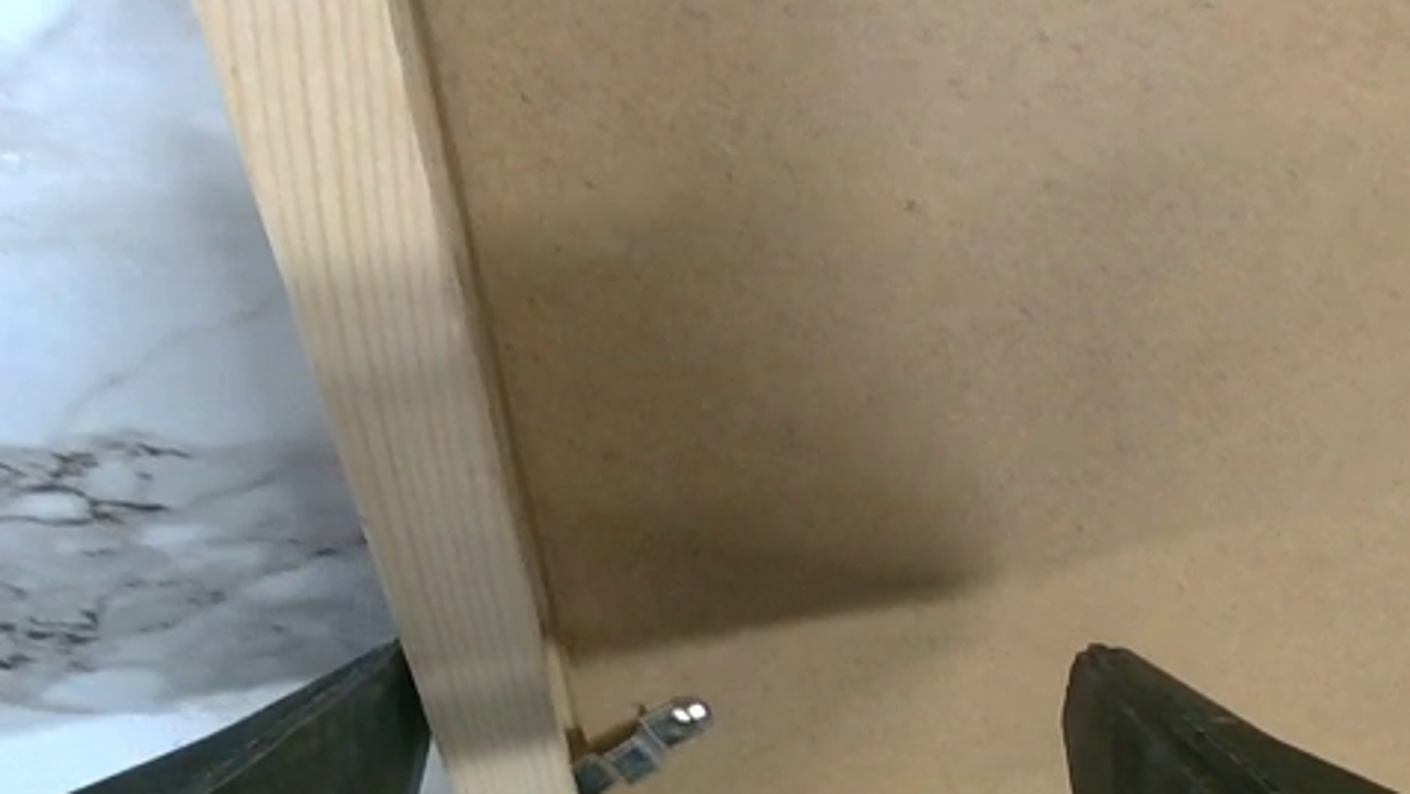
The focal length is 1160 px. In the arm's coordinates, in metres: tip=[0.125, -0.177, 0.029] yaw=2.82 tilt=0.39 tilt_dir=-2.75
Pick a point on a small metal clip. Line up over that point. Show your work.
Small metal clip: pixel (629, 754)
Where the gripper would land: (731, 617)
Error right in the image ≈ -0.016 m
Error up in the image ≈ -0.021 m
Image right, in the arm's axes = (cos(yaw), sin(yaw)) = (cos(2.82), sin(2.82)) = (-0.949, 0.316)
Image up, in the arm's axes = (-sin(yaw), cos(yaw)) = (-0.316, -0.949)
Move = error right × image right + error up × image up = -0.016 × (-0.949, 0.316) + (-0.021) × (-0.316, -0.949) = (0.022, 0.015) m
Goal = tip + move = (0.125, -0.177) + (0.022, 0.015) = (0.147, -0.162) m
Length of the move = √(0.022² + 0.015²) = 0.027 m
Lined up already (within 0.02 m)? 0.027 ≥ 0.02, so no
